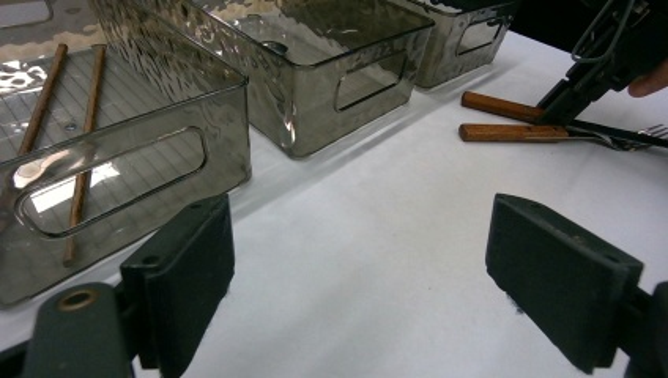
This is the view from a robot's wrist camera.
**Question:** Give me the range from the camera to the spot at pixel (243, 333). Tell me briefly.
**Answer:** It's about 16.8 centimetres away.

**Question:** Not the pixel distance, the real one: how far is the spot at pixel (454, 117) from the spot at pixel (243, 333)? Tell me briefly.
**Answer:** approx 26.9 centimetres

**Question:** Find the distance between the spot at pixel (646, 46) and the camera. Tell me briefly.
**Answer:** Depth: 25.0 centimetres.

**Question:** depth of the spot at pixel (605, 282)
Tell me briefly.
**Answer:** The spot at pixel (605, 282) sits about 6.4 centimetres away.

